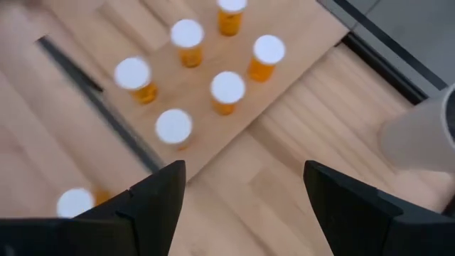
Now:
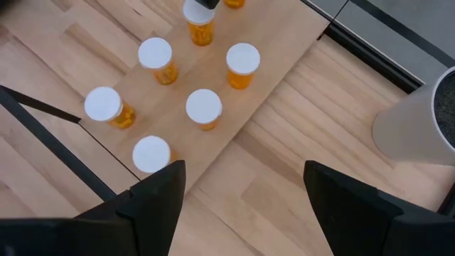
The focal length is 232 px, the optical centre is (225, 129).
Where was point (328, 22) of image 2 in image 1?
[348, 30]
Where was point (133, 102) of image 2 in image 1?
[157, 79]
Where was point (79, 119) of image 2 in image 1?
[103, 90]
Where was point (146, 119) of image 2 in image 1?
[167, 98]
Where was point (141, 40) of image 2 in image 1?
[167, 24]
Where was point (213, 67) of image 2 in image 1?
[236, 57]
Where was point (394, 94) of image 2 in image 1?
[401, 104]
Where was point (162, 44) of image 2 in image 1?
[195, 26]
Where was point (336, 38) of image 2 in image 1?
[353, 48]
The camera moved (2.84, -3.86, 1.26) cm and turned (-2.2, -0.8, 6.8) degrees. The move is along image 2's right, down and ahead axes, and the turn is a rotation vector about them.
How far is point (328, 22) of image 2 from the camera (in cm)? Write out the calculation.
Same point in image 1: (348, 30)
Lens distortion: small
Without the rotation = (348, 30) rotated by (2.2, 0.8, -6.8) degrees = (341, 4)
Parallax in y = 4 - 22 = -18 px
Pixels from centre = 4 - 129 = -125 px
Depth = (focal length · move down - pixels from centre · move ahead) / parallax = (232 · (-3.86) - (-125) · 1.26) / (-18) = (-895.52 - (-157.5)) / (-18) = -738.02 / (-18) = 41.0 cm
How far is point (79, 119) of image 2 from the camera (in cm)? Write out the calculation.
Same point in image 1: (103, 90)
Lens distortion: small
Without the rotation = (103, 90) rotated by (2.2, 0.8, -6.8) degrees = (102, 96)
Parallax in x = 102 - 79 = 23 px
Pixels from centre = 102 - 225 = -123 px
Depth = (focal length · move right - pixels from centre · move ahead) / parallax = (232 · 2.84 - (-123) · 1.26) / 23 = (658.88 - (-154.98)) / 23 = 813.86 / 23 = 35.4 cm
